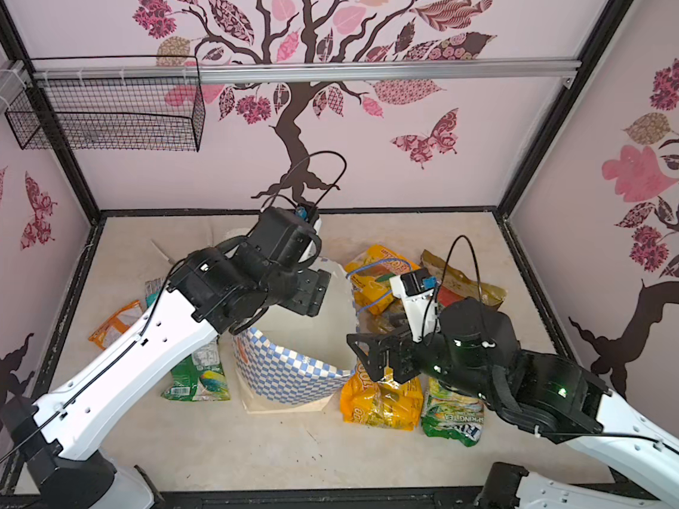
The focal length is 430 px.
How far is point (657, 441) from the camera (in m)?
0.430
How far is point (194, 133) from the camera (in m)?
0.861
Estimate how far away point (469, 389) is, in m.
0.514
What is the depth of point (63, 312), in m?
1.103
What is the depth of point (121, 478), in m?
0.547
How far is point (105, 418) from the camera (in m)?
0.422
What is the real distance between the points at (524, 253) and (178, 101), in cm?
99.4
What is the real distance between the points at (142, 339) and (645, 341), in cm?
90.4
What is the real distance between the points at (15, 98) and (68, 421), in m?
0.736
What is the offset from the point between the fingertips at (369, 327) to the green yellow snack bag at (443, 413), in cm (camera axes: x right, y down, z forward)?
18.3, 20.0, 18.3
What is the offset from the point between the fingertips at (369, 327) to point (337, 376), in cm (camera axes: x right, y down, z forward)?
-4.7, 8.1, 1.9
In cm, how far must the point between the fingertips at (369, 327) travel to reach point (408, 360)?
10.3
